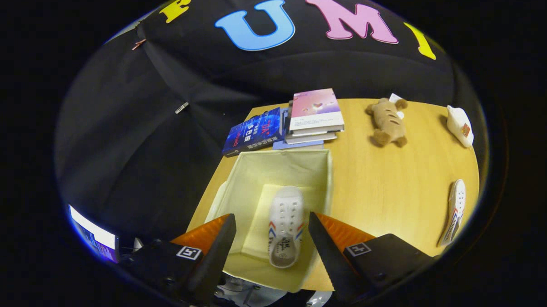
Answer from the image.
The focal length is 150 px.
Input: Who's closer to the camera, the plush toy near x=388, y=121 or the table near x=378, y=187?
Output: the table
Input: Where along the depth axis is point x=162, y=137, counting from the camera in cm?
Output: 68.8 cm
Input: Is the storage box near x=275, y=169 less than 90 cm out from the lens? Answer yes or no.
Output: yes
